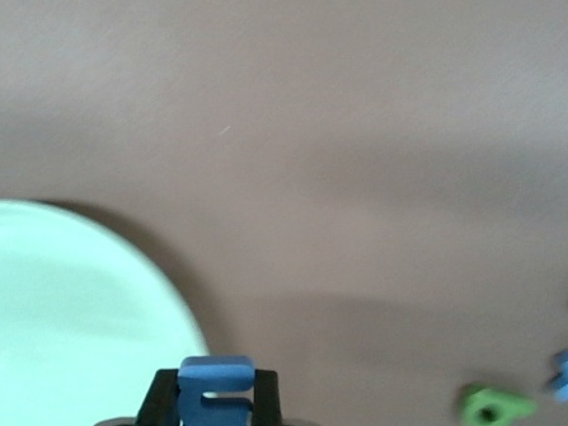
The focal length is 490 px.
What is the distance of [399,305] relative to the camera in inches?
10.23

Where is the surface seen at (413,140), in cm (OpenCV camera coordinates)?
(6.2, -3.5, 24.3)

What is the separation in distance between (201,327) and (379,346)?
96 millimetres

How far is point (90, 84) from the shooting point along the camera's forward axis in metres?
0.239

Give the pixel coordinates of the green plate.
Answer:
(0, 340)

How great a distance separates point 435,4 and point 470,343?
0.169 m

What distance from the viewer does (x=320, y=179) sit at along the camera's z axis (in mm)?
247

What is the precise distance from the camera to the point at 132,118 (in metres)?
0.242

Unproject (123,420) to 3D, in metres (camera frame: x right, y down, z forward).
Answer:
(-0.043, 0.056, 0.128)

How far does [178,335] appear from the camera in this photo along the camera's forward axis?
9.96 inches

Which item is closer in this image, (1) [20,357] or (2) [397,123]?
(2) [397,123]

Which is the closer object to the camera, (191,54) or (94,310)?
(191,54)

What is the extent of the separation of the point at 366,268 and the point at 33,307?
0.180 meters

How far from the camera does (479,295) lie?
0.259 meters

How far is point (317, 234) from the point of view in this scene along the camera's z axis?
0.253 m

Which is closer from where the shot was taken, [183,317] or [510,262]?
[183,317]

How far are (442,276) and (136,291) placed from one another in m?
0.158

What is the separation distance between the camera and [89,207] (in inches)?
9.87
